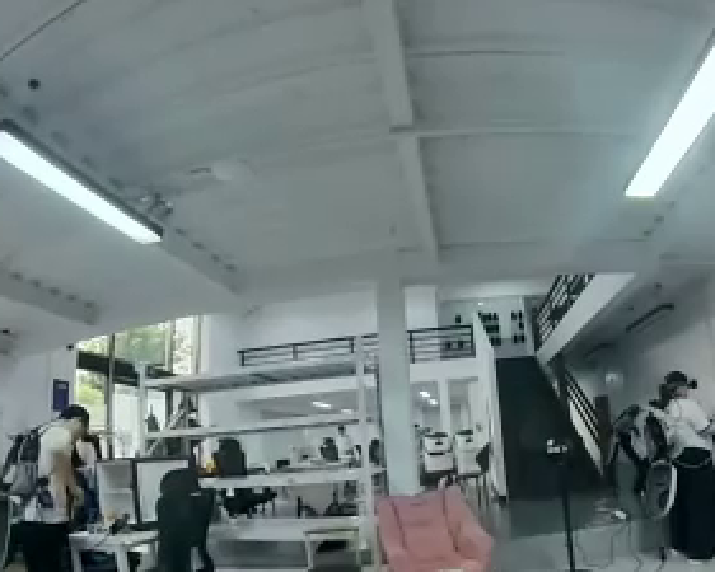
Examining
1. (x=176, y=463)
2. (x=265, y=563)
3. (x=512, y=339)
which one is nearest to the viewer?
(x=176, y=463)

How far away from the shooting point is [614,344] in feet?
14.285

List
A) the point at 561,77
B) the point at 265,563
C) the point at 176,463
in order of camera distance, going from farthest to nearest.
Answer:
the point at 265,563, the point at 176,463, the point at 561,77

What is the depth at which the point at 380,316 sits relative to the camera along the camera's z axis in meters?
3.407

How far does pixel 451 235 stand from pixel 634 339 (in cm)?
335.0

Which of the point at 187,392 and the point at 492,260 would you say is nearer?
the point at 492,260

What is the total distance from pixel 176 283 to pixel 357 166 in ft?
7.610

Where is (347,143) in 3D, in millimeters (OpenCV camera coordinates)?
(-81, -815, 2330)

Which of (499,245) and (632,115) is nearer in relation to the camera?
(632,115)

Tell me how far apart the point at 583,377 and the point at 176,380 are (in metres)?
4.793

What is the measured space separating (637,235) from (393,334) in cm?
241.8

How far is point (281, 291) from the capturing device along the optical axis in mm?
3817

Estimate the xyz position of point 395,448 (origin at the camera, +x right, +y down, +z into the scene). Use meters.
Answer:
(0.254, 1.287, 2.931)

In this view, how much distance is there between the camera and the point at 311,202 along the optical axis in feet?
9.749

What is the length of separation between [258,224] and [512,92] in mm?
2088

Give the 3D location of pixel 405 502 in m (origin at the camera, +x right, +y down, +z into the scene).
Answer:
(0.263, 1.491, 2.429)

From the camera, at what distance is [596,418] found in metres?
4.161

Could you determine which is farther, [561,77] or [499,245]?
[499,245]

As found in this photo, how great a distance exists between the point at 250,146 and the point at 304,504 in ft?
13.139

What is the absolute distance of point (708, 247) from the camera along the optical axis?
9.401ft

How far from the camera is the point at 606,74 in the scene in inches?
65.73

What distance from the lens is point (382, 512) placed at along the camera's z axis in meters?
2.337

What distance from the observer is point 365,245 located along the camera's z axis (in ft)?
11.584
